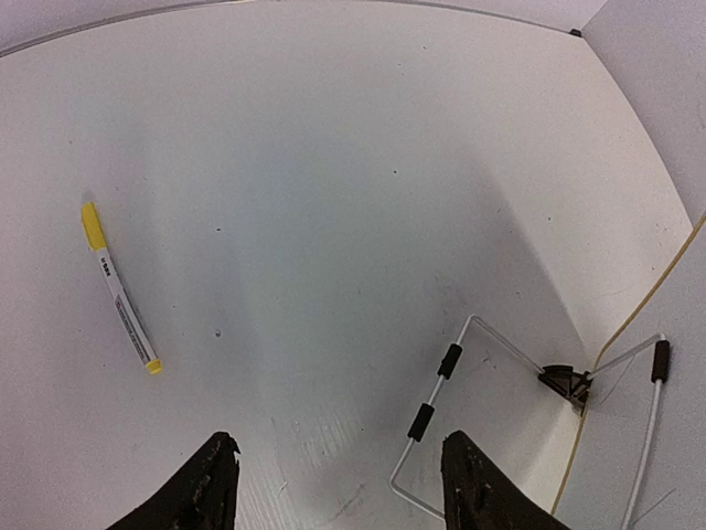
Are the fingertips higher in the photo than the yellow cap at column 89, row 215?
no

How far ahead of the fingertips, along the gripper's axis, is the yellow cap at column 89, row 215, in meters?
0.176 meters

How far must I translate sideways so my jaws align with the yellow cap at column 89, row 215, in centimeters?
left: 20.0 centimeters

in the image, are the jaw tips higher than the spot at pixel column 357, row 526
yes

